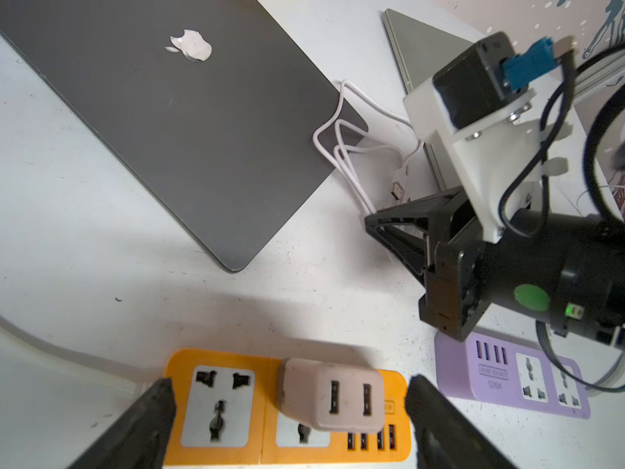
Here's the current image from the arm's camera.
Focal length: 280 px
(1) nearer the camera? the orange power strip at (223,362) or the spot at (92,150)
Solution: The orange power strip at (223,362)
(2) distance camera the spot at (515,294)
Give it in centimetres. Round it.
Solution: Around 16 centimetres
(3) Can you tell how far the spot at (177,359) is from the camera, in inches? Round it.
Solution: Around 5 inches
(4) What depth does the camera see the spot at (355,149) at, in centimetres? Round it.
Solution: Around 29 centimetres
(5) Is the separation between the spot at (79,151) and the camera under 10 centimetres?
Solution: No
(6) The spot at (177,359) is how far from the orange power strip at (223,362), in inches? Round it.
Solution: Around 1 inch
